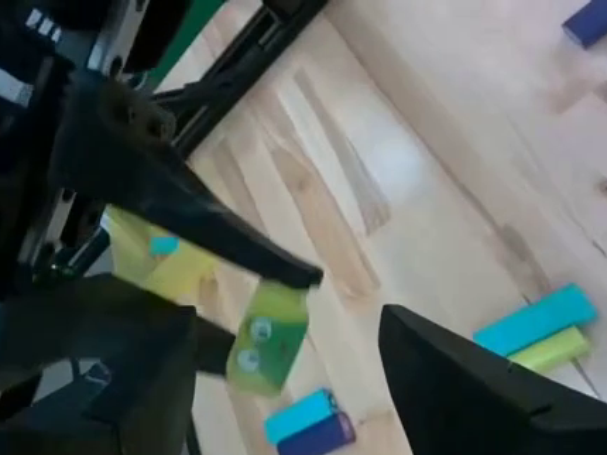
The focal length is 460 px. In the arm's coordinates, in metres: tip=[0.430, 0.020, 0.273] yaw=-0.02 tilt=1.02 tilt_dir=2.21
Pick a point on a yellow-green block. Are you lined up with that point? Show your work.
Yellow-green block: pixel (551, 352)
Going straight down, the gripper lands at: (578, 393)
Error right in the picture: about -0.004 m
Error up in the picture: about 0.024 m
Picture right, in the arm's axes = (cos(yaw), sin(yaw)) = (cos(-0.02), sin(-0.02)) = (1.000, -0.020)
Picture up, in the arm's axes = (-sin(yaw), cos(yaw)) = (0.020, 1.000)
Move = error right * picture right + error up * picture up = -0.004 * (1.000, -0.020) + 0.024 * (0.020, 1.000) = (-0.004, 0.024) m
New position = tip + move = (0.430, 0.020) + (-0.004, 0.024) = (0.426, 0.044) m
Distance to move = sqrt((-0.004)^2 + 0.024^2) = 0.024 m
Lined up (within 0.02 m)? 0.024 >= 0.02, so no
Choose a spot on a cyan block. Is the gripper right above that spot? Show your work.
Cyan block: pixel (312, 409)
Going straight down, the gripper lands at: (578, 393)
Error right in the picture: about -0.200 m
Error up in the picture: about -0.003 m
Picture right, in the arm's axes = (cos(yaw), sin(yaw)) = (cos(-0.02), sin(-0.02)) = (1.000, -0.020)
Picture up, in the arm's axes = (-sin(yaw), cos(yaw)) = (0.020, 1.000)
Move = error right * picture right + error up * picture up = -0.200 * (1.000, -0.020) + (-0.003) * (0.020, 1.000) = (-0.200, 0.001) m
New position = tip + move = (0.430, 0.020) + (-0.200, 0.001) = (0.230, 0.021) m
Distance to move = sqrt((-0.200)^2 + 0.001^2) = 0.200 m
Lined up (within 0.02 m)? 0.200 >= 0.02, so no
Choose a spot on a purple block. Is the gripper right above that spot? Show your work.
Purple block: pixel (592, 21)
Going straight down, the gripper lands at: (578, 393)
Error right in the picture: about 0.069 m
Error up in the picture: about 0.247 m
Picture right, in the arm's axes = (cos(yaw), sin(yaw)) = (cos(-0.02), sin(-0.02)) = (1.000, -0.020)
Picture up, in the arm's axes = (-sin(yaw), cos(yaw)) = (0.020, 1.000)
Move = error right * picture right + error up * picture up = 0.069 * (1.000, -0.020) + 0.247 * (0.020, 1.000) = (0.074, 0.246) m
New position = tip + move = (0.430, 0.020) + (0.074, 0.246) = (0.504, 0.266) m
Distance to move = sqrt(0.074^2 + 0.246^2) = 0.257 m
Lined up (within 0.02 m)? 0.257 >= 0.02, so no
